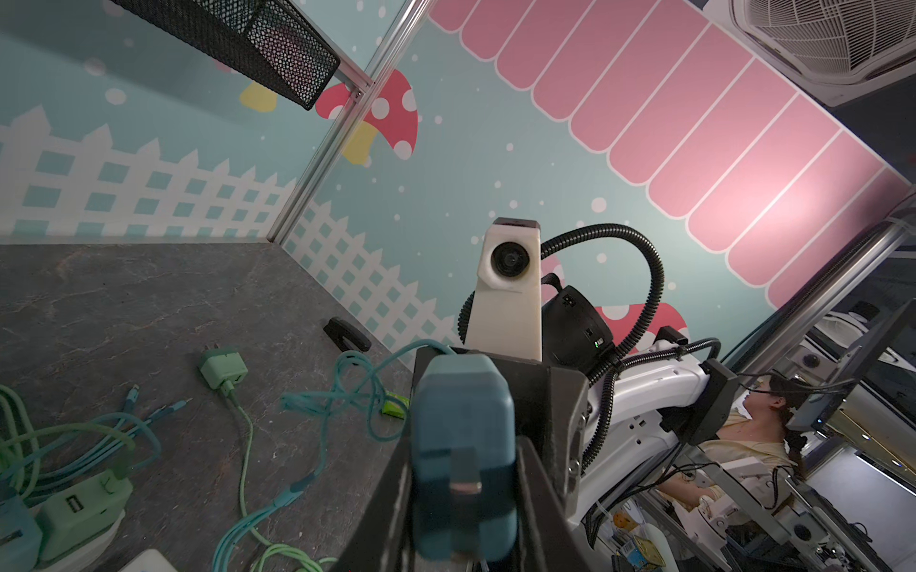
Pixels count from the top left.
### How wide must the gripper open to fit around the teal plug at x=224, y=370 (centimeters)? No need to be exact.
6 centimeters

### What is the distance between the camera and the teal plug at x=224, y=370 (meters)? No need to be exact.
0.42 meters

